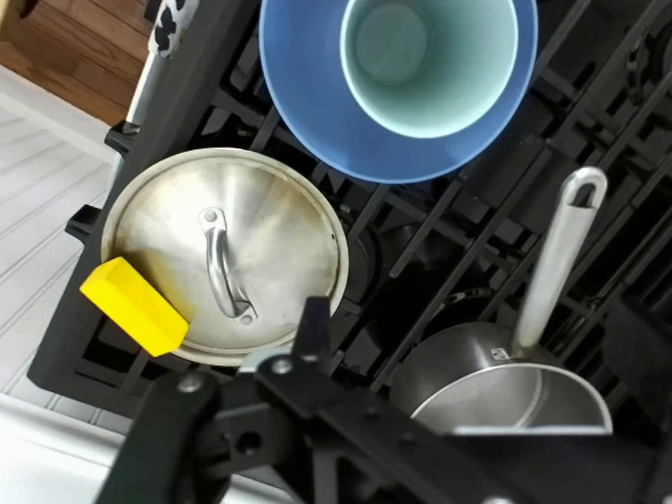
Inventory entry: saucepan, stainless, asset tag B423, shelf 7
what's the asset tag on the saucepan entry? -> The saucepan's asset tag is B423.
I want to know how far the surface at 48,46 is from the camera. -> ~123.3 cm.
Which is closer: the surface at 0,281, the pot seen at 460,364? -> The pot seen at 460,364.
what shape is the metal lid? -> Round, like a disc
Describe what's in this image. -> A top-down wrist-camera view of a dark stovetop grate holding metal cookware, nested bowl-like containers and a yellow block, with part of a black gripper in the foreground.
